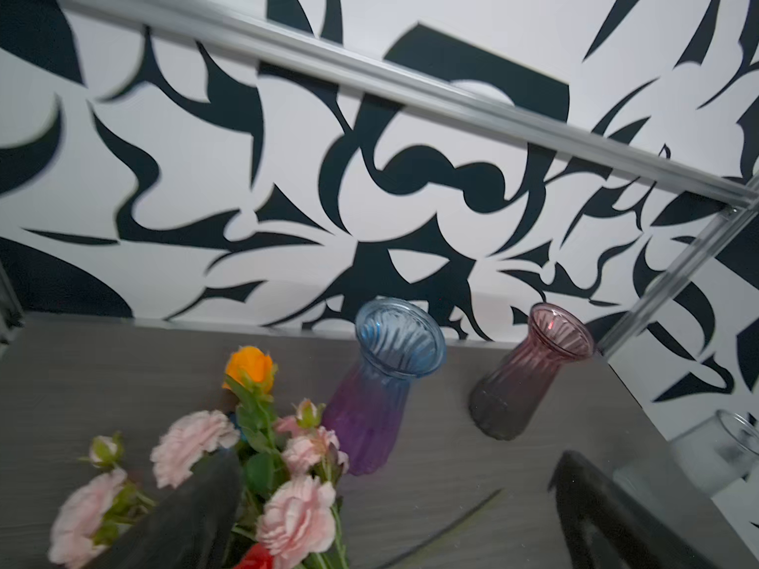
**Side offset from my fingertips to the pink bloom at (x=297, y=521)? I need it in cm. Roughly is fine.**
Left 9 cm.

**move needed by the fingertips to reach the red rose, gripper frame
I need it in cm. Roughly is fine.**
Left 12 cm, down 23 cm, forward 9 cm.

**At what distance from the camera does the pink bloom at (x=297, y=521) appear? I need it in cm. Roughly is fine.**
30 cm.

**In the eye-in-hand camera, how far vertically is the pink bloom at (x=297, y=521) from the gripper's approach line? I need it in cm. Roughly is fine.**
Down 23 cm.

